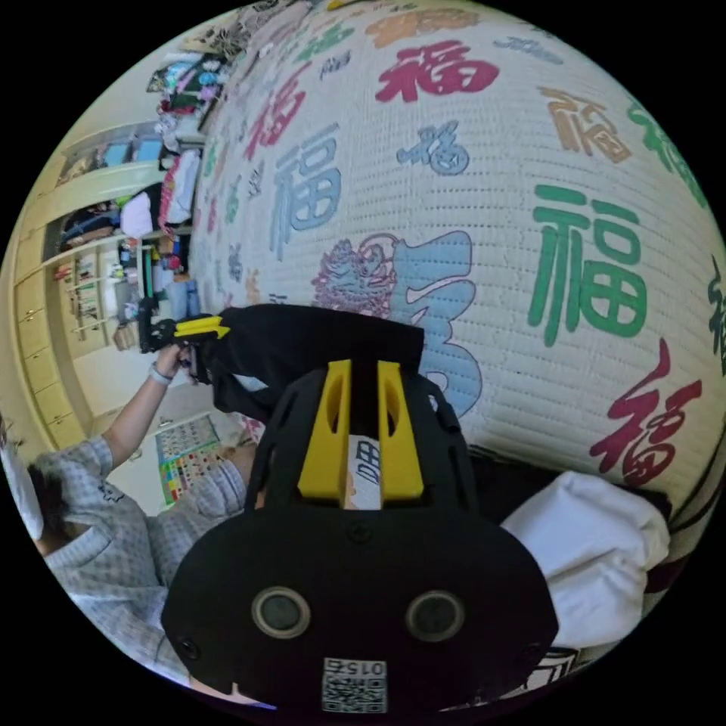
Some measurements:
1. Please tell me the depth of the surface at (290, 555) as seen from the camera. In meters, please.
0.039 m
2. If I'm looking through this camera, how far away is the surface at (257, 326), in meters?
0.286 m
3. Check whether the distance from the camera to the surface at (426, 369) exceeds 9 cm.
yep
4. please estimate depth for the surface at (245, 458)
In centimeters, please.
65.3 cm
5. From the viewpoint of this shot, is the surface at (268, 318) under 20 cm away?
nope
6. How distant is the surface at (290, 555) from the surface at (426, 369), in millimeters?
155 mm
